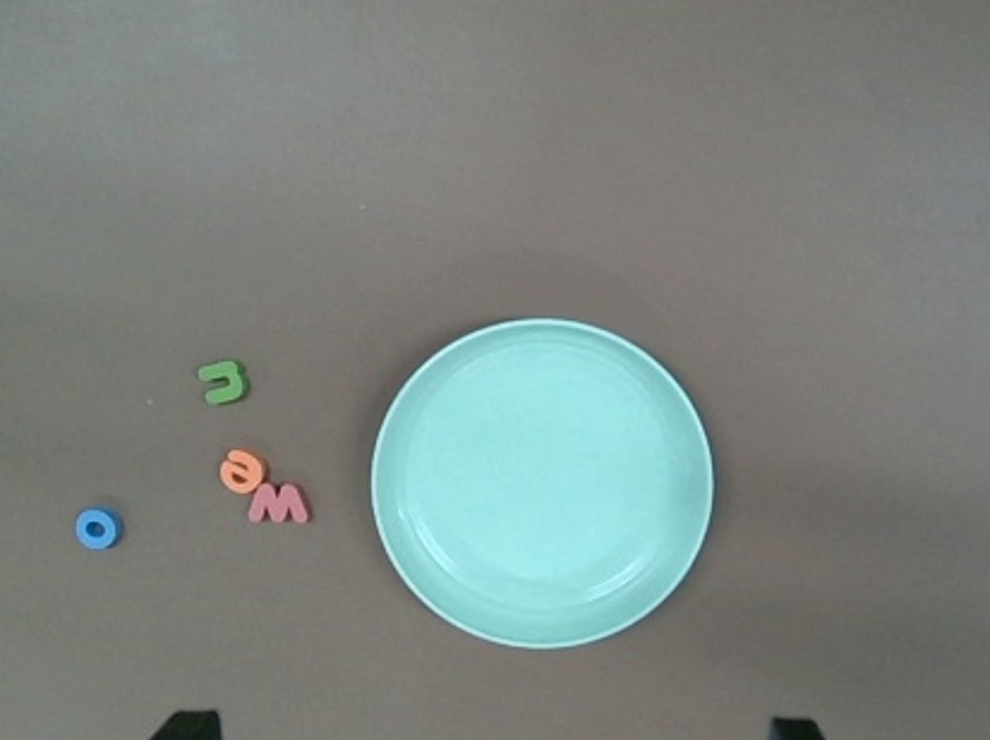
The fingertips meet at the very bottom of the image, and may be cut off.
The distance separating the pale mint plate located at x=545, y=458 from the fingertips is 0.396 metres.
